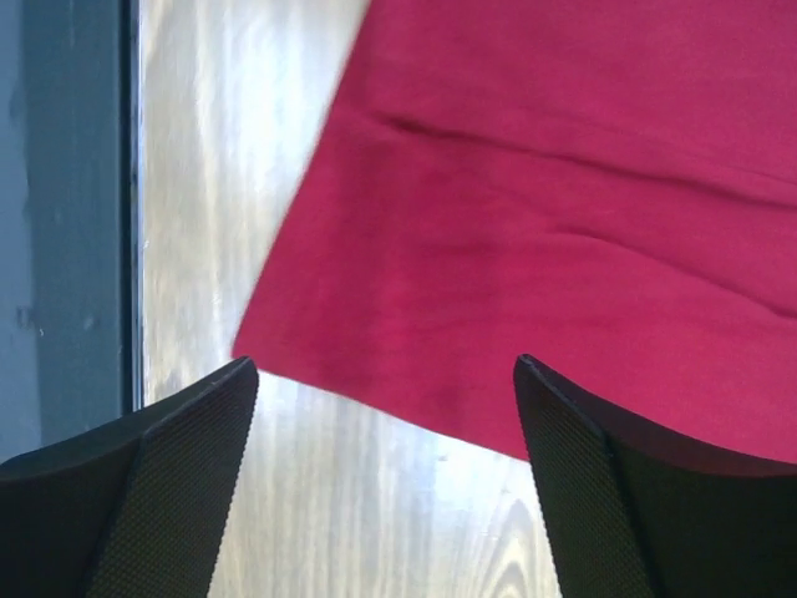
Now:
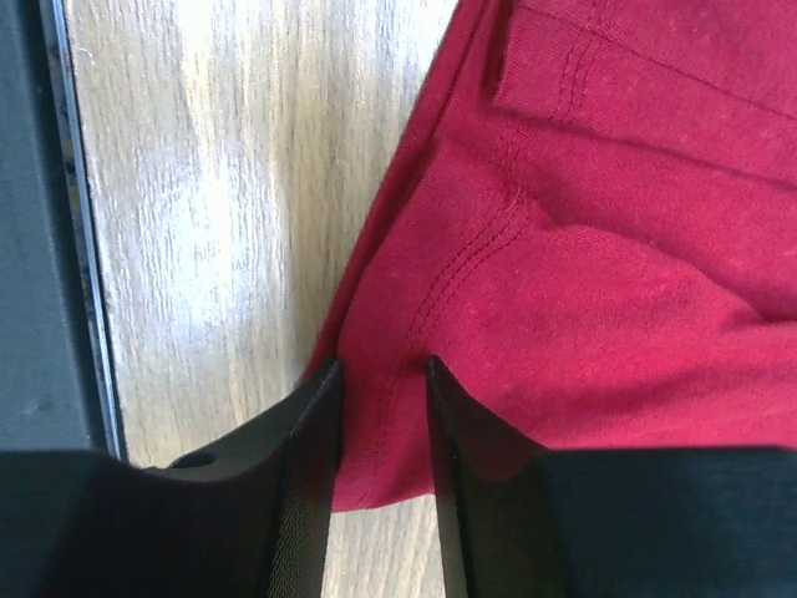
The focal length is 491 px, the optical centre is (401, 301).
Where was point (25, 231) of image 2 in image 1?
[100, 197]
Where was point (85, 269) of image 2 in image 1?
[130, 222]
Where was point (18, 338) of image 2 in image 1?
[85, 268]
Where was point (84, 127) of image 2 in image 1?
[139, 136]
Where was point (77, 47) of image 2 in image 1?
[141, 94]
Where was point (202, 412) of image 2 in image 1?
[193, 329]
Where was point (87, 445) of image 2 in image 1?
[117, 353]
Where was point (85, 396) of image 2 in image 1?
[119, 313]
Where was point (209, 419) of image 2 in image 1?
[197, 334]
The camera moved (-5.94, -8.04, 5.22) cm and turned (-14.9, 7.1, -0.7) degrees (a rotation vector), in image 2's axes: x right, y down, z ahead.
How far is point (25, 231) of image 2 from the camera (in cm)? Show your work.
In image 1: (100, 197)
Lens distortion: small
Without the rotation = (100, 197) rotated by (14.9, -7.1, 0.7) degrees = (-27, 29)
Parallax in y = 29 − 231 = -202 px
Pixels from centre = 29 − 301 = -272 px
Depth = (focal length × move down − pixels from centre × move ahead) ÷ parallax = (491 × (-8.04) − (-272) × 5.22) ÷ (-202) = (-3947.64 − (-1419.84)) ÷ (-202) = -2527.8 ÷ (-202) = 12.5 cm
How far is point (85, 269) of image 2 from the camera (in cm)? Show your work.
In image 1: (130, 222)
Lens distortion: small
Without the rotation = (130, 222) rotated by (14.9, -7.1, 0.7) degrees = (17, 64)
Parallax in y = 64 − 269 = -205 px
Pixels from centre = 64 − 301 = -237 px
Depth = (focal length × move down − pixels from centre × move ahead) ÷ parallax = (491 × (-8.04) − (-237) × 5.22) ÷ (-205) = (-3947.64 − (-1237.14)) ÷ (-205) = -2710.5 ÷ (-205) = 13.2 cm
